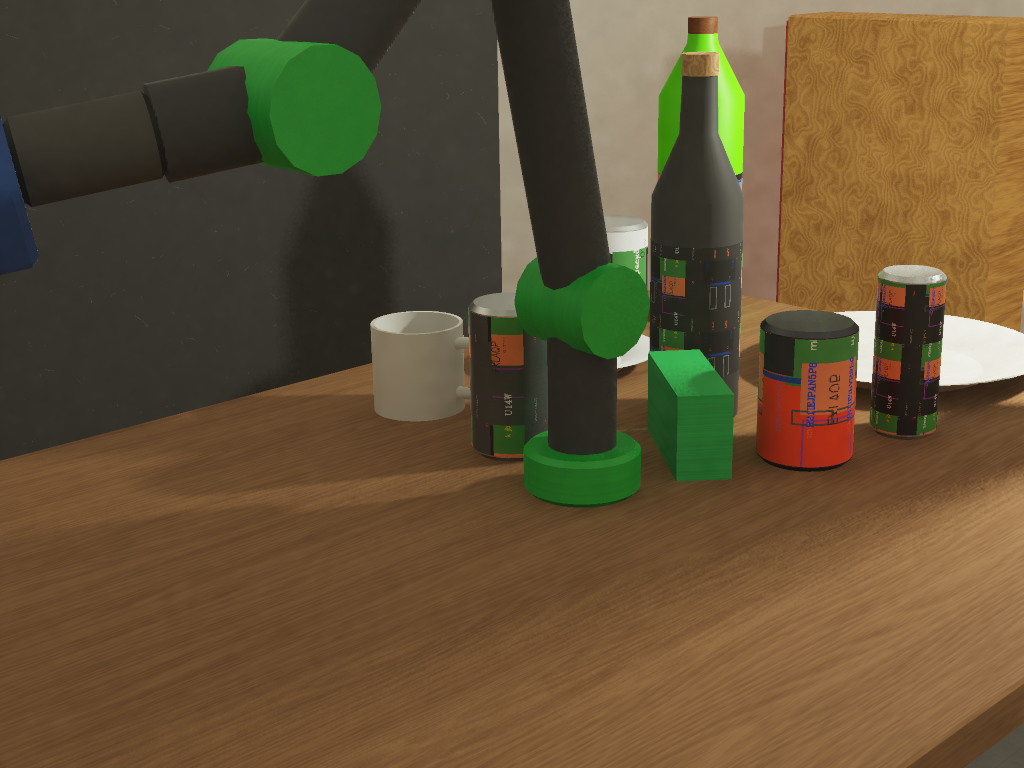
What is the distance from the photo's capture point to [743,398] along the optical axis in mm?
1293

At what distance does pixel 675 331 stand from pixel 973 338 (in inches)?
14.85

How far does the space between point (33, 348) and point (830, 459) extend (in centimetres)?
84.0

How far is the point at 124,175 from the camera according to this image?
730 mm

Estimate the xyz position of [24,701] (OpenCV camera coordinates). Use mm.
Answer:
(-265, 173, 799)

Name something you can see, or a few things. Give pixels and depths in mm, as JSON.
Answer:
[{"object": "can", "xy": [907, 351], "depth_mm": 1156}, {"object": "mug", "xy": [418, 365], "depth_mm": 1233}]

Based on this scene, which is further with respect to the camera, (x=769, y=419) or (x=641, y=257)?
(x=641, y=257)

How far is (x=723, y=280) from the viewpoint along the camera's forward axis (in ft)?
3.921

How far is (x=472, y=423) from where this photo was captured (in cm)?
116.0

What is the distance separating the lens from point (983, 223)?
260.5 cm

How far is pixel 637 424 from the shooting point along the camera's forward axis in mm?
1229

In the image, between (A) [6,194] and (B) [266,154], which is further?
(B) [266,154]

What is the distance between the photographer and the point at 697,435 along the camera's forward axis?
1091mm

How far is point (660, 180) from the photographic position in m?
1.198

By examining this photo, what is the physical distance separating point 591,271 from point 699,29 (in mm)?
552

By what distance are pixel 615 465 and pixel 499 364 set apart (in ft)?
0.441

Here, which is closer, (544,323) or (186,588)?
(186,588)

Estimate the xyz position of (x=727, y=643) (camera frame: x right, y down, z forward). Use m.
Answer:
(0.125, 0.150, 0.850)
